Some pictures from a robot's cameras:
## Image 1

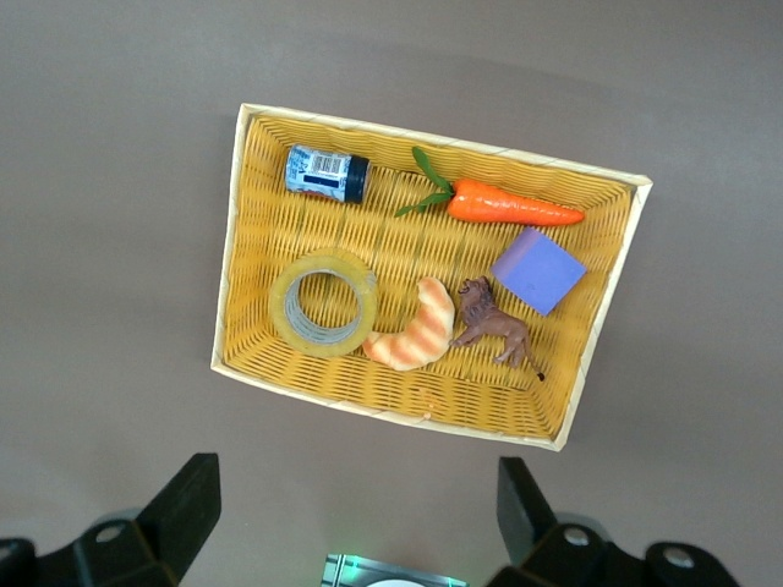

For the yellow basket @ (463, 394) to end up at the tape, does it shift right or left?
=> Left.
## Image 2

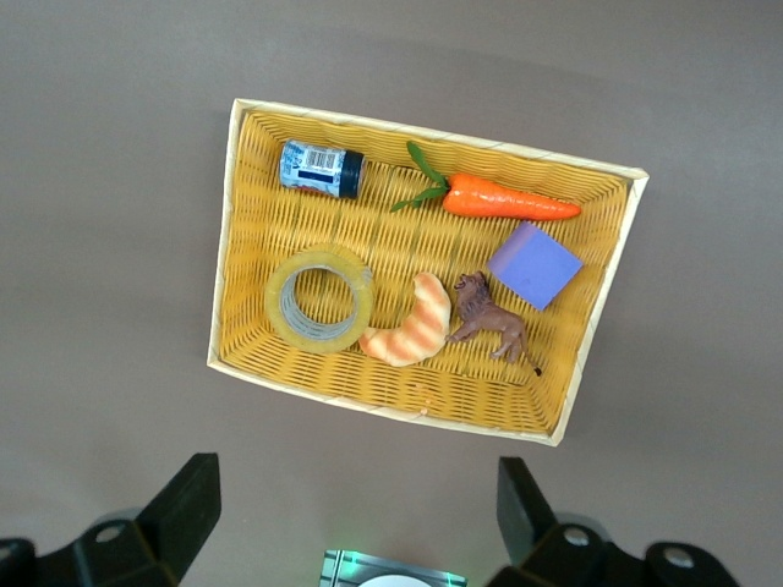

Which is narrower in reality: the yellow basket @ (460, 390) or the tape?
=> The tape.
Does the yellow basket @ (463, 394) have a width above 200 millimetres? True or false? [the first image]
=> True.
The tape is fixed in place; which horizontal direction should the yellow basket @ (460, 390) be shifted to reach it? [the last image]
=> Left.
